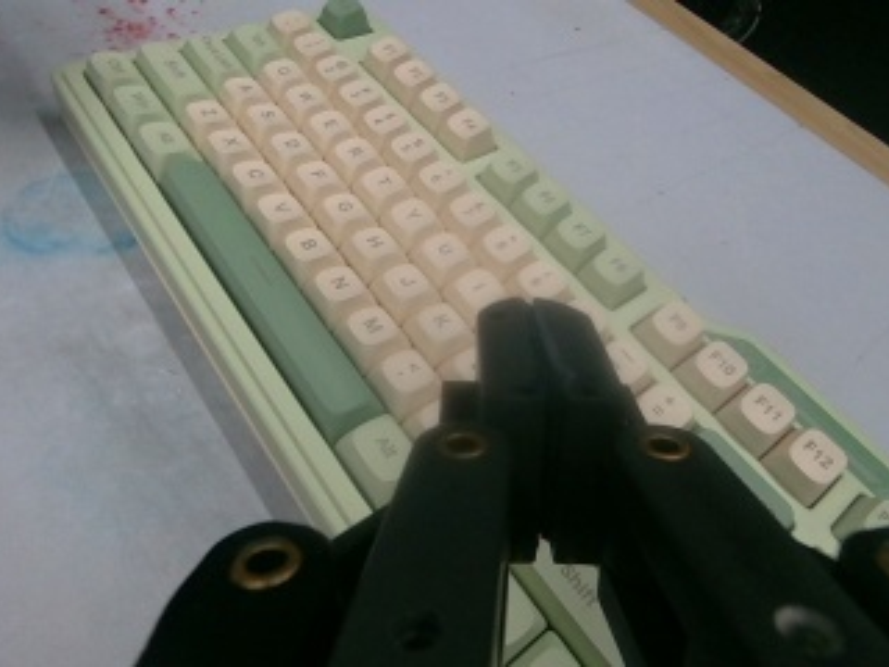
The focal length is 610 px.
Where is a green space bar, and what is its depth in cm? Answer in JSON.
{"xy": [340, 401], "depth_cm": 16.5}
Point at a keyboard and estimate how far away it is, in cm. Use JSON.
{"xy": [343, 215], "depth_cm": 20.6}
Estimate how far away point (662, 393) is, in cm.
18.3
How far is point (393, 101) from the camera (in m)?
0.255
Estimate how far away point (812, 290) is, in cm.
28.6
